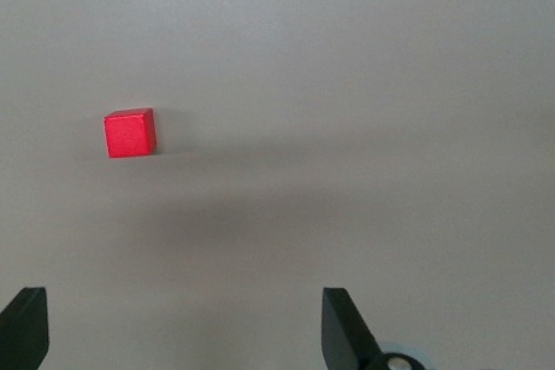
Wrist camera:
[request] In this picture, how far from the camera is the red block at (129,133)? [cm] Format: JSON
[reply] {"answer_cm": 52.6}
[request] Gripper-frame vertical error to the red block at (129,133)? [cm] Format: JSON Count up as positive.
[reply] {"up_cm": 1.8}
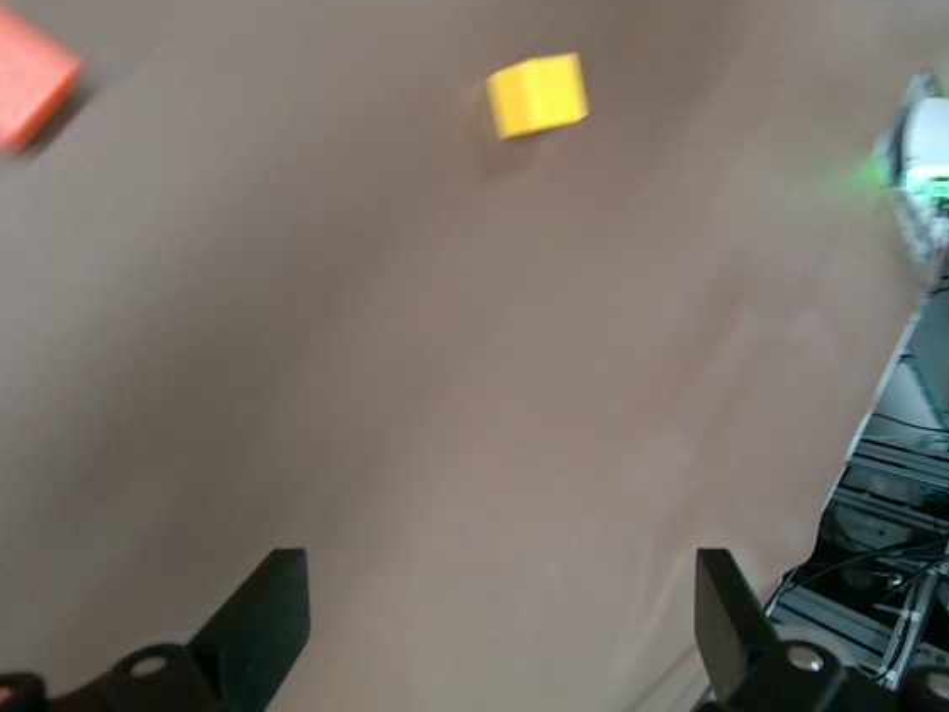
[request] In this picture, how far from the camera is the yellow cube at (538,95)? [cm] Format: JSON
[reply] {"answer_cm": 50.8}
[request] Gripper-frame vertical error to the orange cube at (29,73)? [cm] Format: JSON Positive means up.
[reply] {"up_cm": 16.6}
